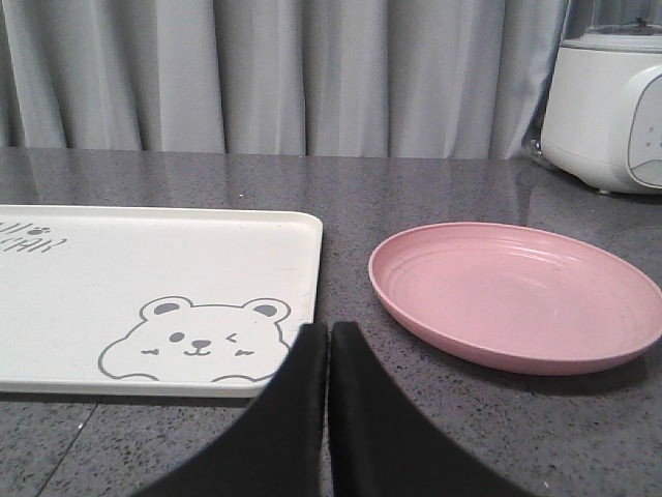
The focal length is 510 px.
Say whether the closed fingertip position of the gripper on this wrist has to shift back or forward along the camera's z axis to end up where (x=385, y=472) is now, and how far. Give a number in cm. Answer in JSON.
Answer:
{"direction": "back", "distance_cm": 5.8}

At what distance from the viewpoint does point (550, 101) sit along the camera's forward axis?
0.692 meters

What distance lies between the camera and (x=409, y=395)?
0.287m

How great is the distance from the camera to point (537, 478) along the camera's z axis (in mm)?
237

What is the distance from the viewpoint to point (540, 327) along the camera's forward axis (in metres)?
0.343

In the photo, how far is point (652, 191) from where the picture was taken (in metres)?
0.596

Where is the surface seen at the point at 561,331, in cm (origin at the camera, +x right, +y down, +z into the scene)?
(15.1, 6.6, 33.8)

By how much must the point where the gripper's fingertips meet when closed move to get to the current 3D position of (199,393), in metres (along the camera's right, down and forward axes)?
(-0.071, 0.058, 0.158)

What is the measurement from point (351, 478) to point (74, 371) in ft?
0.921

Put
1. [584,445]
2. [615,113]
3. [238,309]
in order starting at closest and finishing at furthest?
[584,445]
[238,309]
[615,113]

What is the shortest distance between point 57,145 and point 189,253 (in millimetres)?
499

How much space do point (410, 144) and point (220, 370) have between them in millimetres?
575

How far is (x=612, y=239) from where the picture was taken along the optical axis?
501 mm

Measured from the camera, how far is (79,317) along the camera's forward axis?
352 millimetres

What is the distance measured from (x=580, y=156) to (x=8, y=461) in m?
0.629

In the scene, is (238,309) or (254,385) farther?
(238,309)

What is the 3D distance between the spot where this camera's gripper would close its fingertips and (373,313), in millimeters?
249

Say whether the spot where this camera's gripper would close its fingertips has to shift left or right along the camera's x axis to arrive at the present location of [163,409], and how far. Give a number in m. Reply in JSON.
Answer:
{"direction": "left", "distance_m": 0.089}

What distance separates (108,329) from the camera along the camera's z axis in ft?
1.107

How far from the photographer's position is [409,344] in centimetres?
33.1

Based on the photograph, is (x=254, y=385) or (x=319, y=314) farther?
(x=319, y=314)

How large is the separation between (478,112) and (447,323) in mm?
504

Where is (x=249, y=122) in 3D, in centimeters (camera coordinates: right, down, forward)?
(-12.6, -17.0, 79.7)

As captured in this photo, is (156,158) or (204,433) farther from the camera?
(156,158)

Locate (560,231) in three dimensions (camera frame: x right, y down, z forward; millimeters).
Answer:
(231, 0, 519)

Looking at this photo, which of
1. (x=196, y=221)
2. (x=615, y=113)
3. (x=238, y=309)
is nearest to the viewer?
(x=238, y=309)
